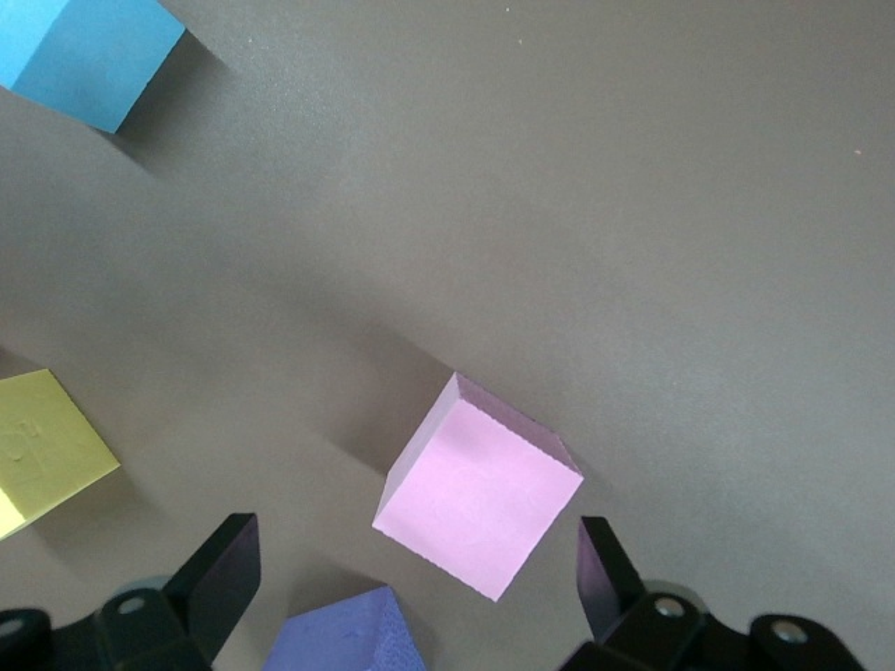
Query: From this camera angle, which side of the yellow block @ (53, 455) should you avoid searching to find the pink block @ (483, 478): right or left? Return JSON.
Result: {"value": "left"}
Query: If this photo were rotated 90 degrees counterclockwise, would the yellow block @ (53, 455) end up above or below the purple block @ (353, 635)? Return JSON.
Result: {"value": "below"}
